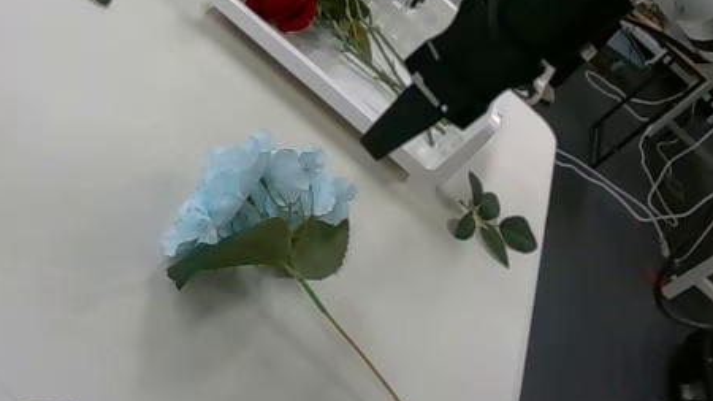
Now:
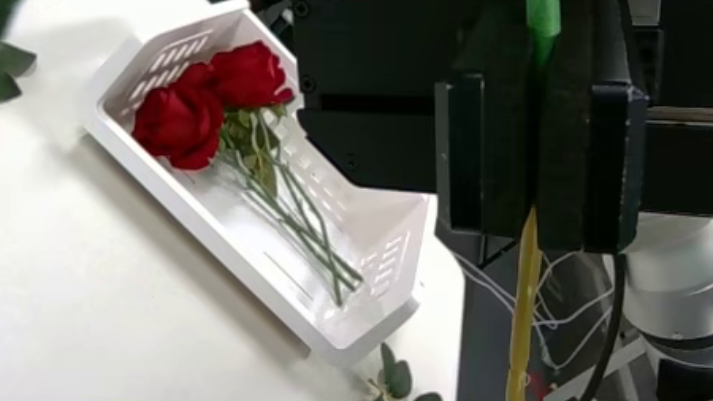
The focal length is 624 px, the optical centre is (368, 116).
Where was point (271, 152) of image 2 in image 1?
[364, 21]
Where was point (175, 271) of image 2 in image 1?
[289, 110]
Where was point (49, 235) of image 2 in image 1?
[191, 77]
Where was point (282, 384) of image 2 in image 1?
[383, 197]
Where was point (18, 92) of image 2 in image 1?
out of view
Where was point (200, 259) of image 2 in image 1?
[309, 103]
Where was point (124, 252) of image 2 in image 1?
[248, 93]
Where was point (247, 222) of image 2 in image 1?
[347, 77]
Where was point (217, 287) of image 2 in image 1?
[325, 124]
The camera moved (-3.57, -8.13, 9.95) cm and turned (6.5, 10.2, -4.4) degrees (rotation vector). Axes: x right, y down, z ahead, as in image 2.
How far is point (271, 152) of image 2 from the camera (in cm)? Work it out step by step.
Same point in image 1: (364, 21)
Lens distortion: small
Without the rotation = (364, 21) rotated by (-6.5, -10.2, 4.4) degrees = (257, 87)
Disparity in y = 87 - 152 = -65 px
Pixels from centre = 87 - 116 = -29 px
Depth = (focal length · move down - pixels from centre · move ahead) / disparity = (624 · (-8.13) - (-29) · 9.95) / (-65) = (-5073.12 - (-288.55)) / (-65) = -4784.57 / (-65) = 73.6 cm
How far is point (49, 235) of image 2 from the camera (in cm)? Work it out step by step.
Same point in image 1: (191, 77)
Lens distortion: small
Without the rotation = (191, 77) rotated by (-6.5, -10.2, 4.4) degrees = (65, 129)
Disparity in y = 129 - 235 = -106 px
Pixels from centre = 129 - 116 = 13 px
Depth = (focal length · move down - pixels from centre · move ahead) / disparity = (624 · (-8.13) - 13 · 9.95) / (-106) = (-5073.12 - 129.35) / (-106) = -5202.47 / (-106) = 49.1 cm
